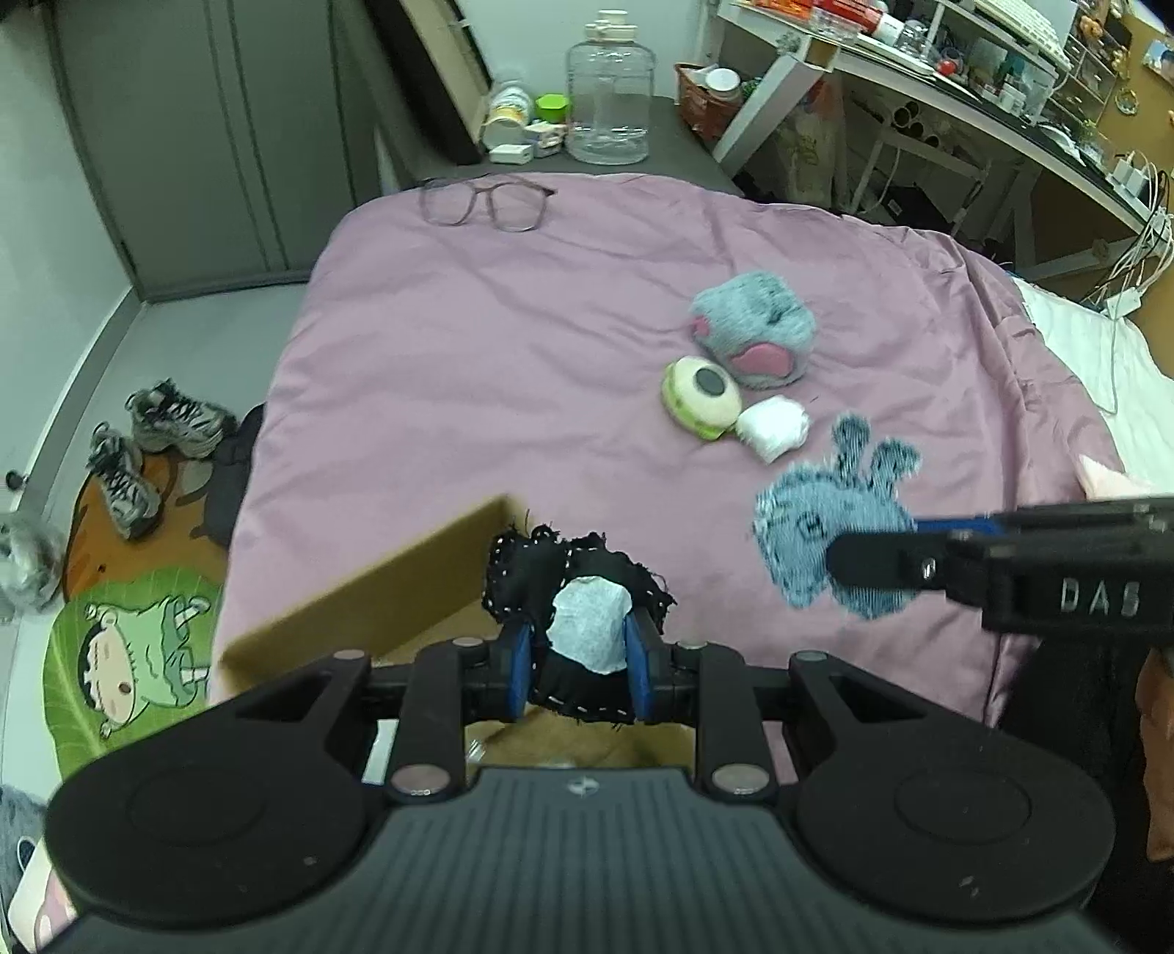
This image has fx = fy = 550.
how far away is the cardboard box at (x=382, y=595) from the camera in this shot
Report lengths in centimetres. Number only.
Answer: 23.5
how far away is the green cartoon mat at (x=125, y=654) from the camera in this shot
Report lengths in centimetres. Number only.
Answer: 64.4
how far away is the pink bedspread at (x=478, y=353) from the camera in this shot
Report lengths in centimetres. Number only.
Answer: 40.3
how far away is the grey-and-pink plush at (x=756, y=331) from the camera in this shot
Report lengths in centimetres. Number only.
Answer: 36.9
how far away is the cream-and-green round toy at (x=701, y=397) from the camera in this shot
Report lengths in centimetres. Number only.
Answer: 37.4
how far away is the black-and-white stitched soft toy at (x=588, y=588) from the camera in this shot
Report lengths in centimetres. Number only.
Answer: 13.8
